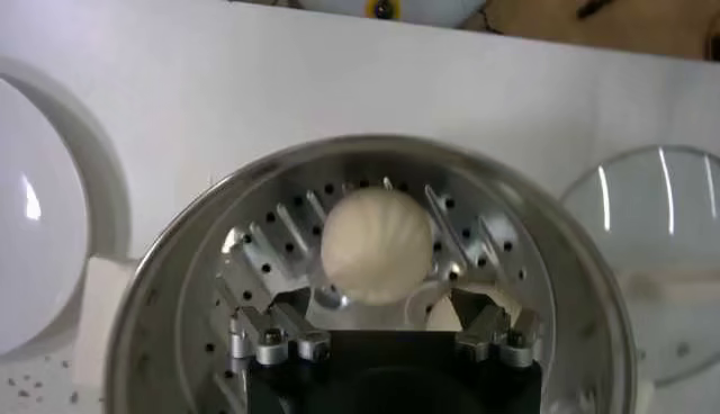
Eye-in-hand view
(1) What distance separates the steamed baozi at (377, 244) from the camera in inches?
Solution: 9 in
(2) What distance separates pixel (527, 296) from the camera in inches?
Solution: 11 in
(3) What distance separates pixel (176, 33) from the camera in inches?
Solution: 15 in
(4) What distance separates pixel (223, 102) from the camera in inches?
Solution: 15 in
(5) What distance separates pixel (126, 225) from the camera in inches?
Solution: 16 in
